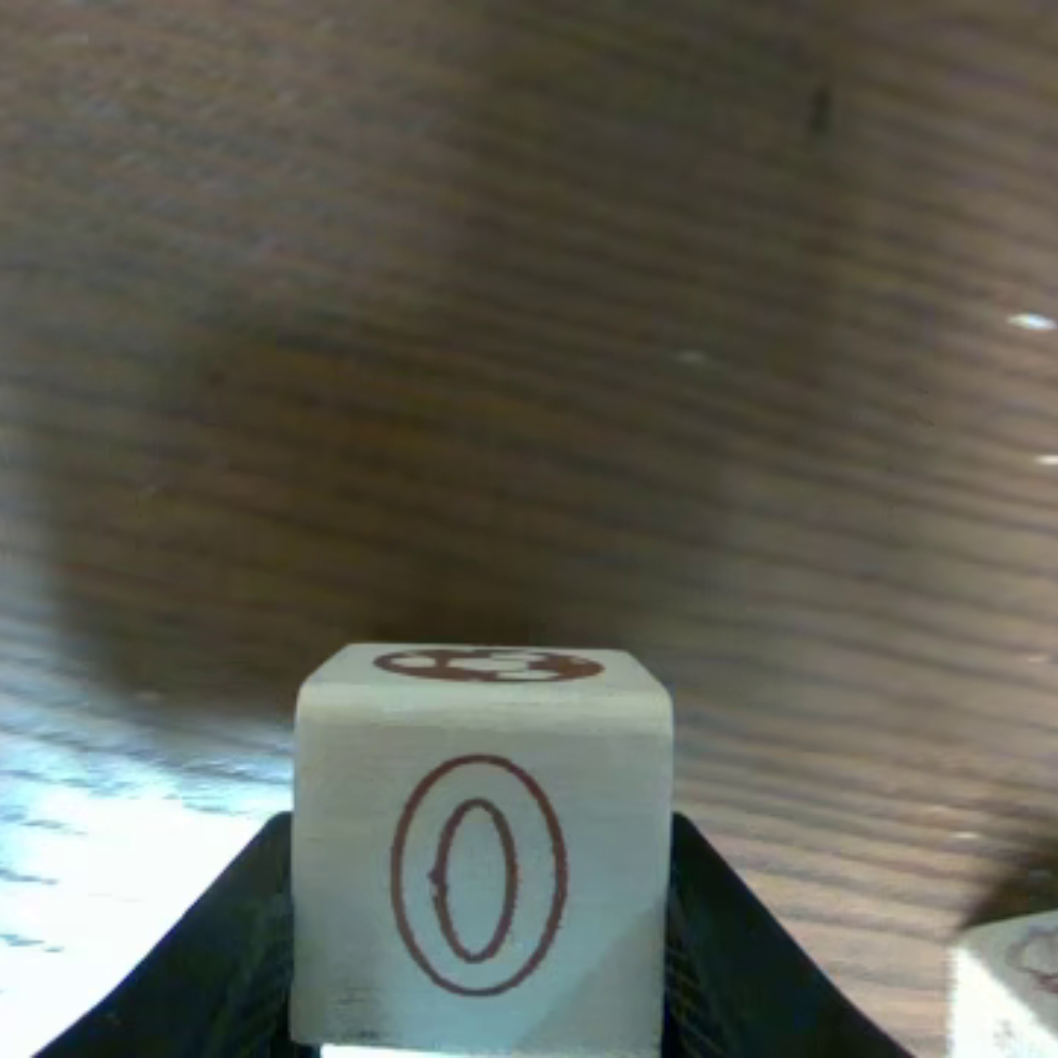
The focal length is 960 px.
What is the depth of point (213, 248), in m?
0.102
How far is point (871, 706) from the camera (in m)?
0.124
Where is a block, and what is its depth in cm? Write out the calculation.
Location: (480, 750)
Edges: (295, 844), (668, 856)
Size in pixels = √((668 - 295)² + (856 - 844)²) = 373 px
Real size ≈ 3.0 cm
Depth = focal length × real size / size in pixels = 960 × 3.0 / 373 = 7.7 cm
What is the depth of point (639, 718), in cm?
7.7
